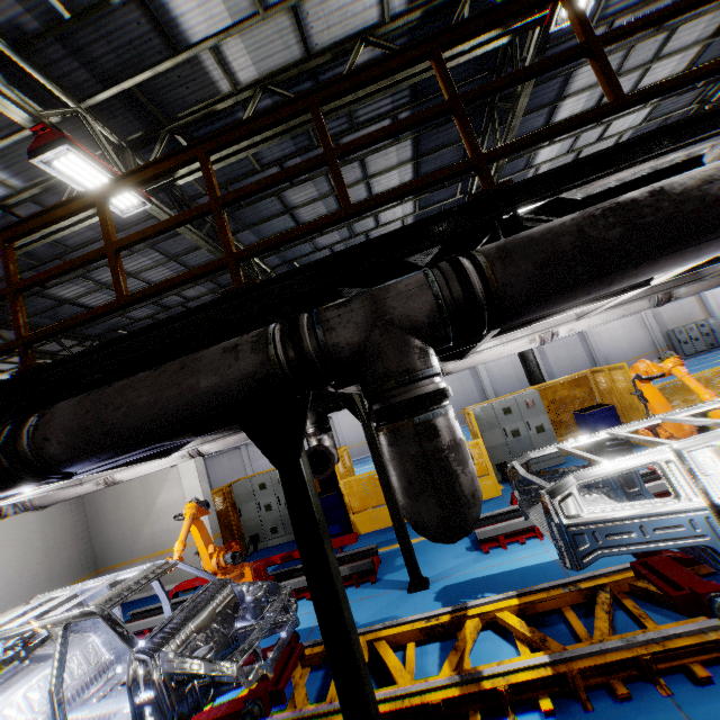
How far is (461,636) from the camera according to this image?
168 inches

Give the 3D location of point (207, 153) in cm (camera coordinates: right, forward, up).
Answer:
(-126, 299, 171)

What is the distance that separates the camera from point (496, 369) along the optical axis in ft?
88.6

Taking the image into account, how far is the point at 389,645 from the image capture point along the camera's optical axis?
15.2 feet

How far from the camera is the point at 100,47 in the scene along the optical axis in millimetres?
5238

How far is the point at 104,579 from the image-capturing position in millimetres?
5555

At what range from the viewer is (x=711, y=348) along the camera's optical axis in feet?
79.7

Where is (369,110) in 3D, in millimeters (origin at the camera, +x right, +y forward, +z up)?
(208, 7820, 5413)

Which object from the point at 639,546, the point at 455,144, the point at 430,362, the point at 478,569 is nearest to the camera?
the point at 430,362

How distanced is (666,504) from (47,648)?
8.45 metres

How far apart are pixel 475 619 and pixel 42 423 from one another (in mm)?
4992

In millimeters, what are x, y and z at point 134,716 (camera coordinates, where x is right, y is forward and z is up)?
(-2326, 3713, -3672)

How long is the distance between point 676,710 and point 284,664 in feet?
13.0

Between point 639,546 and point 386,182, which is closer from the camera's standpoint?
point 639,546

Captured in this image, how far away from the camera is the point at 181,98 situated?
6305 millimetres

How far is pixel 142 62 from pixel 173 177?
63.0 inches

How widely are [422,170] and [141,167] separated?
30.0ft

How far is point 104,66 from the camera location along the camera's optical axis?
18.0 ft

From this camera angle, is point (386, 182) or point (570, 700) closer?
point (570, 700)

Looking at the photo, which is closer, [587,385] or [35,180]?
[35,180]

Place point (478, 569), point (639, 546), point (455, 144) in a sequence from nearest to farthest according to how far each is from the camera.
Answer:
point (639, 546) → point (478, 569) → point (455, 144)

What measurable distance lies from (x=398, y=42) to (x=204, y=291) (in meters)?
10.1

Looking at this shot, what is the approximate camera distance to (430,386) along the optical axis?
1996 mm
